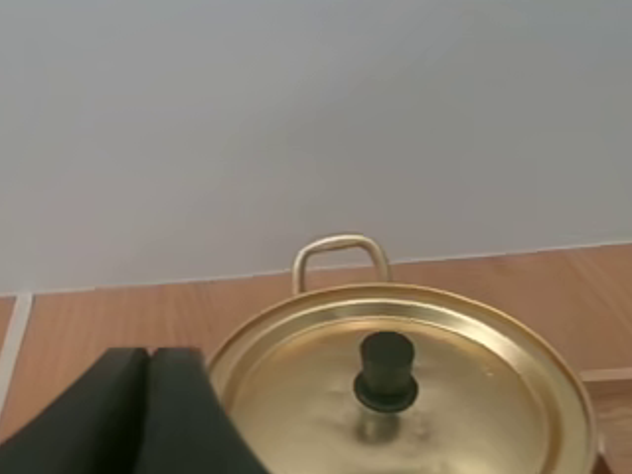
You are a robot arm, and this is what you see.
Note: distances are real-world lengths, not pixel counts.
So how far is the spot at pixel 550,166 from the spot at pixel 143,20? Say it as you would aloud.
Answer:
twenty-nine centimetres
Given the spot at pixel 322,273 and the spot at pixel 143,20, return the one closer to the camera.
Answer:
the spot at pixel 143,20
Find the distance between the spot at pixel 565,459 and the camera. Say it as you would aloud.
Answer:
thirty-two centimetres
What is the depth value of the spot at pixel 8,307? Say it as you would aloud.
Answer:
fifty-two centimetres
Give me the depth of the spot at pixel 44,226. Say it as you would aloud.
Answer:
fifty-one centimetres
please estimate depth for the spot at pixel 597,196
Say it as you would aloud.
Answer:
fifty-six centimetres
